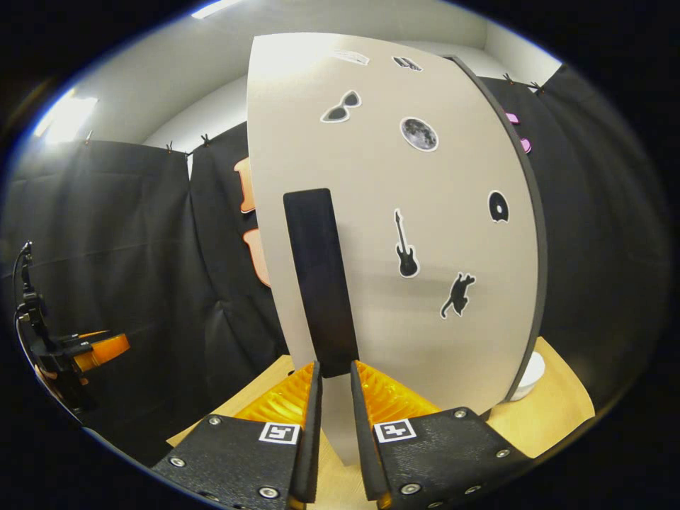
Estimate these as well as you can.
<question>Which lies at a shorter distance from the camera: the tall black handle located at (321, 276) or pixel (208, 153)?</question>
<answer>tall black handle located at (321, 276)</answer>
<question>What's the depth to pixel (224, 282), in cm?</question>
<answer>51.2</answer>
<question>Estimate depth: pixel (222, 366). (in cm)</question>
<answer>51.3</answer>
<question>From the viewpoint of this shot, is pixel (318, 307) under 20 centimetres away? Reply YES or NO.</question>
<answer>YES</answer>
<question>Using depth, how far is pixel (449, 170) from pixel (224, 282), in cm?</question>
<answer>54.2</answer>
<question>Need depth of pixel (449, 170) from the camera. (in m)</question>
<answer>0.147</answer>
